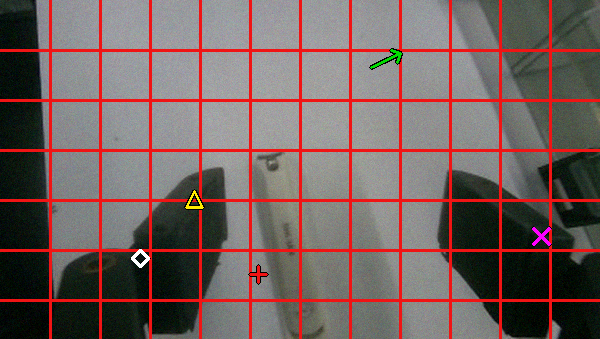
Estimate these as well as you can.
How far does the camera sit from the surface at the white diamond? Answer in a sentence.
The surface at the white diamond appears at a camera distance of 2.6 inches.

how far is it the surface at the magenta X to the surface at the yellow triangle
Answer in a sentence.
The vector from the surface at the magenta X to the surface at the yellow triangle has a length of 2.8 inches.

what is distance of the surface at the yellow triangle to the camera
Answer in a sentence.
In camera coordinates, the surface at the yellow triangle has a depth of 3.1 inches.

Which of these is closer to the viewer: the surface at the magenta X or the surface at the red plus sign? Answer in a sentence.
Between the surface at the red plus sign and the surface at the magenta X, the nearer to the camera turns out to be the surface at the magenta X.

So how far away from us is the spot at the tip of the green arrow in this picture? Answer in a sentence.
The camera sees the spot at the tip of the green arrow at a depth of 6.3 inches.

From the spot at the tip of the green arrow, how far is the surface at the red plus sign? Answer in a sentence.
The direct distance between the spot at the tip of the green arrow and the surface at the red plus sign works out to 4.6 inches.

